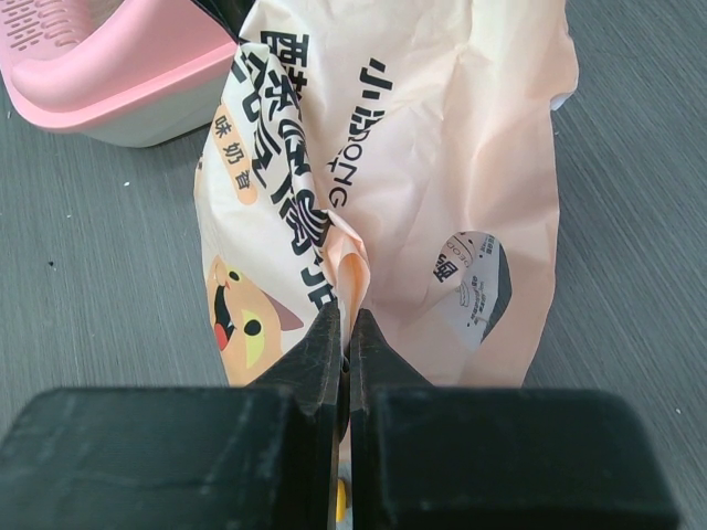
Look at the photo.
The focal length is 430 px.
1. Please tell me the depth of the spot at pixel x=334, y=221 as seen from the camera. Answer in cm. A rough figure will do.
About 14 centimetres
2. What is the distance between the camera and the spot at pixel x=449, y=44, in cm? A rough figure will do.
About 17 centimetres
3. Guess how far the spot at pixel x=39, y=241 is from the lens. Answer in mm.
About 389 millimetres
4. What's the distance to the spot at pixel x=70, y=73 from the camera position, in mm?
About 291 millimetres
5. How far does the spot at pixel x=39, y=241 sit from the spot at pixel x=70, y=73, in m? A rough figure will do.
About 0.17 metres
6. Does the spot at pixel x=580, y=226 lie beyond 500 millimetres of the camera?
No
